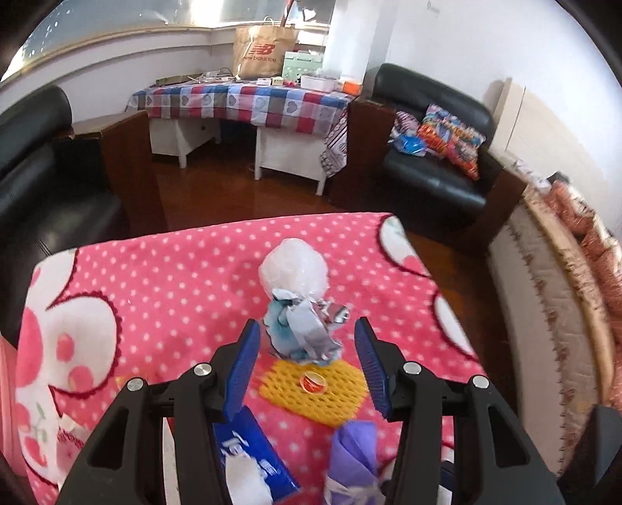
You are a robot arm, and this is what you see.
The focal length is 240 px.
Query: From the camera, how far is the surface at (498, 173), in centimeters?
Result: about 78.6 cm
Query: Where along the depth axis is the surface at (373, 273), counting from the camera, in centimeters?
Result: about 25.9 cm
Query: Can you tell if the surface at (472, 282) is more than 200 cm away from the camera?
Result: no
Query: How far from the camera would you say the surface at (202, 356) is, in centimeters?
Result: about 17.6 cm
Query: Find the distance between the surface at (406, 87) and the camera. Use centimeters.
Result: about 104.8 cm
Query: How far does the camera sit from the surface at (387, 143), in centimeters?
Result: about 85.6 cm
